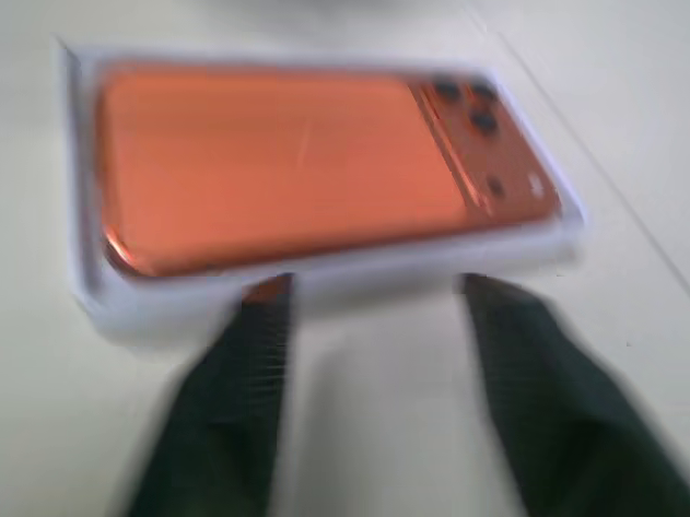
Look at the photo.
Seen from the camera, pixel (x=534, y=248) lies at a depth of 18.2 cm.
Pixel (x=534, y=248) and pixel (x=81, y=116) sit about 18.0 cm from each other.
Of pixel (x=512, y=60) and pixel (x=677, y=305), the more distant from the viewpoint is pixel (x=512, y=60).
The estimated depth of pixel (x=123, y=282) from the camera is 12.0 cm.
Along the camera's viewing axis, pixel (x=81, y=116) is 14.6 cm out.
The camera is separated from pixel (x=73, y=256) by 12.1 cm.
